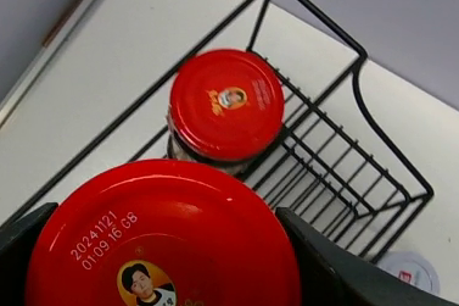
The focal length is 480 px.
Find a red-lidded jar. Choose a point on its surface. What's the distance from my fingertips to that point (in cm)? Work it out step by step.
Where the fingertips would meet: pixel (166, 213), depth ≈ 14.9 cm
Red-lidded jar: pixel (164, 290), depth ≈ 10.5 cm
Ahead = object depth - fingertip depth = 10.5 - 14.9 = -4.4 cm
Right of the fingertips ≈ 0.1 cm
Down from the fingertips ≈ 1.2 cm
Straight-line distance = √(ahead² + right² + down²) = √((-4.4)² + 0.1² + 1.2²) = 4.6 cm
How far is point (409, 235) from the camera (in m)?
0.530
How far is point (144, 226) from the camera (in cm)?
10.6
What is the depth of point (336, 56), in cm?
58.1
